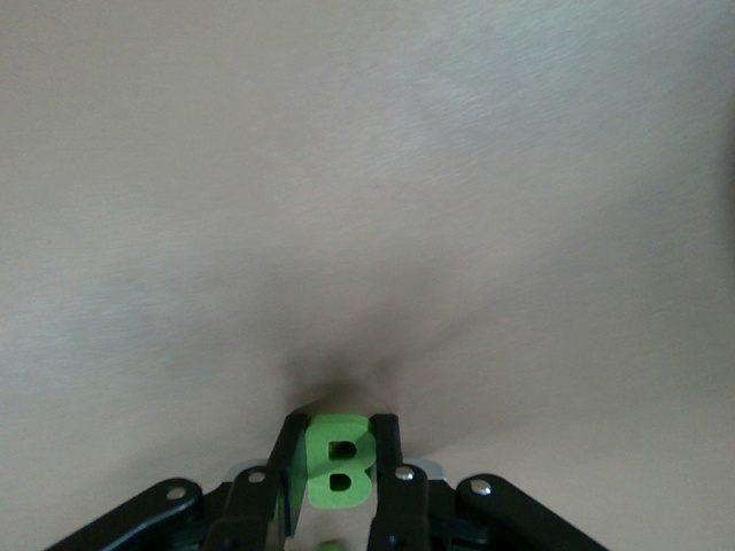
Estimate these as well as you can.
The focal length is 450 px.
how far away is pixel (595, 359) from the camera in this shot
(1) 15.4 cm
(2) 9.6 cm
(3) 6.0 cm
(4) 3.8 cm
1
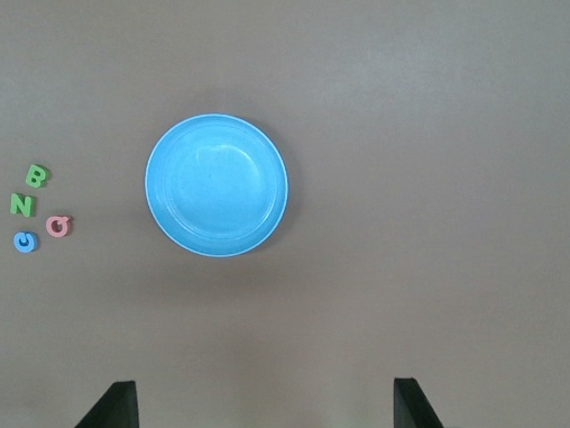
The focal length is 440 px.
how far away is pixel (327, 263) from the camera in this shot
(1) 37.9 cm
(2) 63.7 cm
2
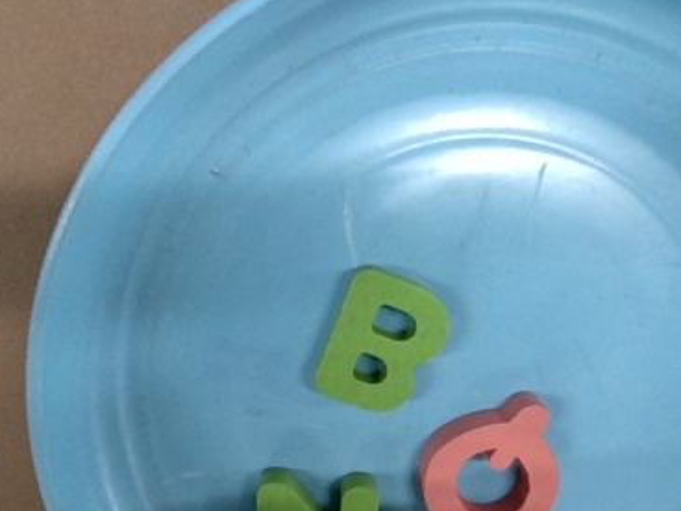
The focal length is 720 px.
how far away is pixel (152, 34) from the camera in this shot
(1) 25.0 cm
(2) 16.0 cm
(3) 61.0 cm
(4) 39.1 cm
2
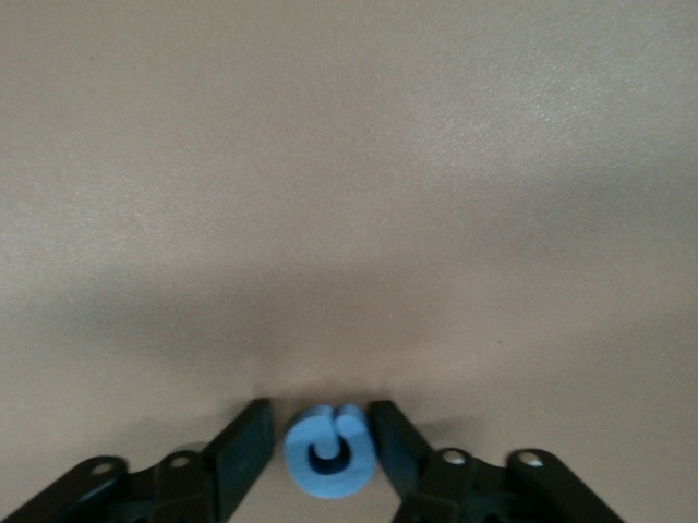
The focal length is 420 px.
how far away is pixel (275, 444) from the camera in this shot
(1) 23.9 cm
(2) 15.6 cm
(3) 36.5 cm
2
